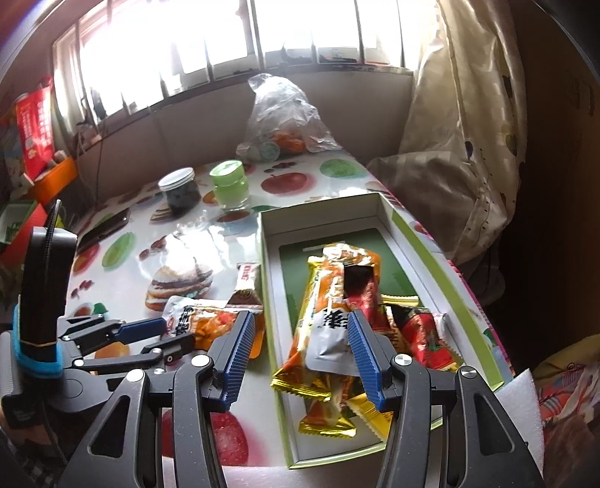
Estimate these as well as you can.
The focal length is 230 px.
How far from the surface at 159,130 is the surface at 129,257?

16.6 in

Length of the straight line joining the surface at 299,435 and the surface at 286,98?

20.1 in

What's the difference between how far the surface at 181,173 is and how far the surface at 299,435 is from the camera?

9.2 in

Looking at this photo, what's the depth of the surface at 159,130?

19.4 in

